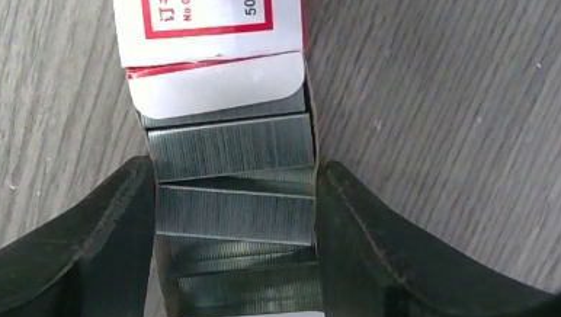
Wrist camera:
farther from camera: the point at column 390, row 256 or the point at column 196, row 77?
Looks like the point at column 196, row 77.
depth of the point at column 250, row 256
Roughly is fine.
The point at column 250, row 256 sits about 153mm away.
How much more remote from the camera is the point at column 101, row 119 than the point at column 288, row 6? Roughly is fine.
Looks like 21mm.
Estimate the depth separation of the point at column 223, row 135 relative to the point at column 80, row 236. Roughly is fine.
43mm, approximately.
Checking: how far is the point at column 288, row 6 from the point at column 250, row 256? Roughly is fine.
Best guess: 61mm.
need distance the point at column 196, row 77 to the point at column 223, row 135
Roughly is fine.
Roughly 16mm.
